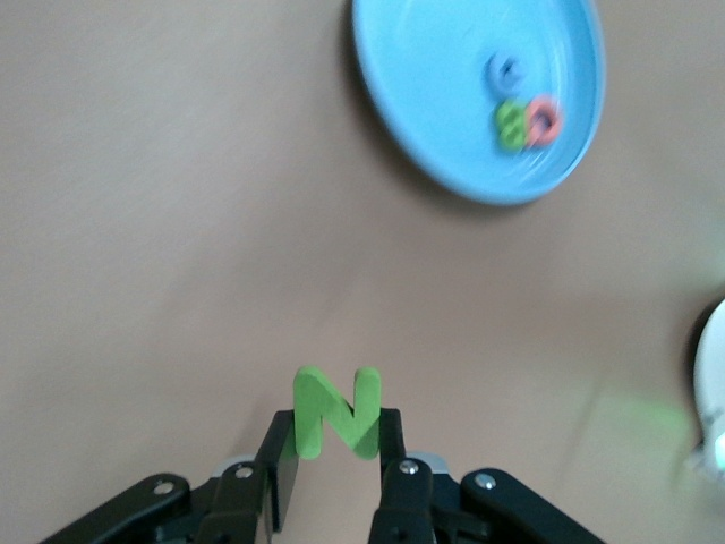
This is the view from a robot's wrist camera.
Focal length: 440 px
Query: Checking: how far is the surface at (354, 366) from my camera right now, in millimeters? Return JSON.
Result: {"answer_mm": 258}
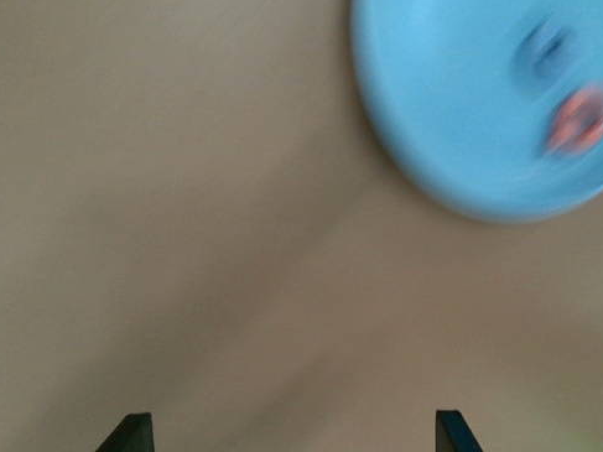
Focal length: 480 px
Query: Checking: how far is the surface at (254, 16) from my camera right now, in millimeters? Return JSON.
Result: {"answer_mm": 231}
